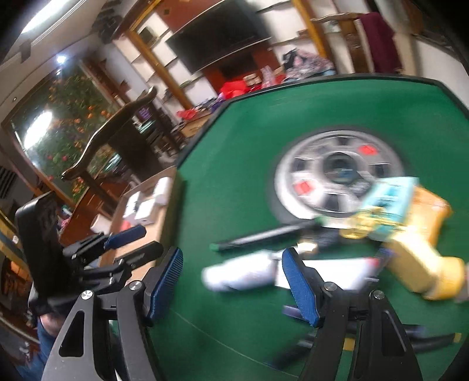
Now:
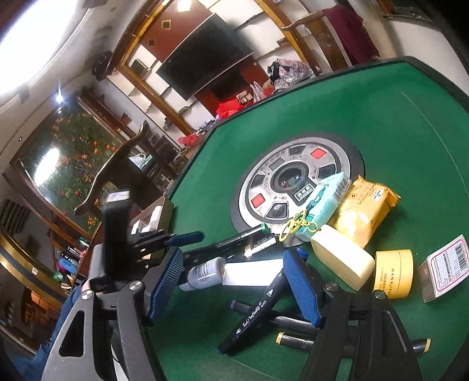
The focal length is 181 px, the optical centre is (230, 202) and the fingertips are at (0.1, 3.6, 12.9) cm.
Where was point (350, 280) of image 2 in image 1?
[413, 282]
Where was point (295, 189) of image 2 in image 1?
[346, 182]
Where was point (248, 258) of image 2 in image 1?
[305, 253]
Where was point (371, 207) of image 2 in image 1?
[433, 215]
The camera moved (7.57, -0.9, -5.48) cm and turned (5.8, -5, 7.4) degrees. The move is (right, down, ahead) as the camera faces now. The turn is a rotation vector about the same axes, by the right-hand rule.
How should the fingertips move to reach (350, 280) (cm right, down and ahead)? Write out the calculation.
In image 1: (413, 282)
Lens distortion: too large to triangulate
Depth by eye ~ 11.4 cm
Right of the camera ~ 9.8 cm
Down from the camera ~ 6.4 cm
From the fingertips = (right, down, depth) - fingertips = (9.8, 6.4, 11.4) - (0.1, 3.6, 12.9) = (9.7, 2.8, -1.5) cm
Would the fingertips close on that exact spot? no
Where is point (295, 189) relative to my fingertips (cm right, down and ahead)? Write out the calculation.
In image 1: (346, 182)
Lens distortion: too large to triangulate
Depth by eye ~ 24.4 cm
Right of the camera ~ 9.2 cm
Down from the camera ~ -1.9 cm
From the fingertips = (right, down, depth) - fingertips = (9.2, -1.9, 24.4) - (0.1, 3.6, 12.9) = (9.1, -5.5, 11.5) cm
Would the fingertips close on that exact spot? no
